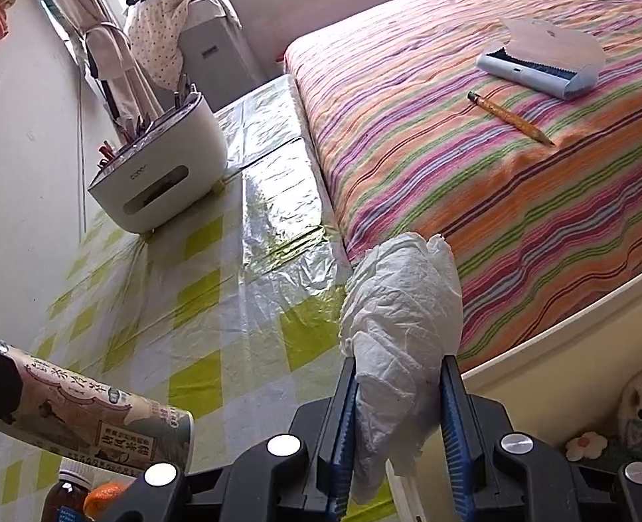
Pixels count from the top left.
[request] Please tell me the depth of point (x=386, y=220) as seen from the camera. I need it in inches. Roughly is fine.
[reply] It's about 14 inches away.
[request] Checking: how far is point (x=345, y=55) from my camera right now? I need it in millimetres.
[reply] About 822 millimetres.
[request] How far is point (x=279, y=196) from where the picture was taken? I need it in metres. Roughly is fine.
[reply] Maybe 0.45 metres.
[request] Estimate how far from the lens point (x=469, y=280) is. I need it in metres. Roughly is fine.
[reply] Roughly 0.30 metres from the viewpoint.
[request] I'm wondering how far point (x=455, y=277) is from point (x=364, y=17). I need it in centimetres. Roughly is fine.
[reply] I get 129 centimetres.
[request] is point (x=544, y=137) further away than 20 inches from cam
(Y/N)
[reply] N.
